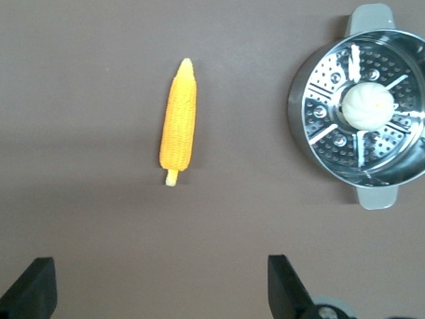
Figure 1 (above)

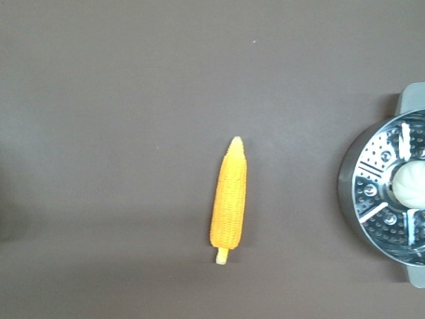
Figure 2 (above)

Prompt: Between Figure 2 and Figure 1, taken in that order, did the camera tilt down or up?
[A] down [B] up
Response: [A] down

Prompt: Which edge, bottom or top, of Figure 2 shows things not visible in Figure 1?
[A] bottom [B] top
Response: [B] top

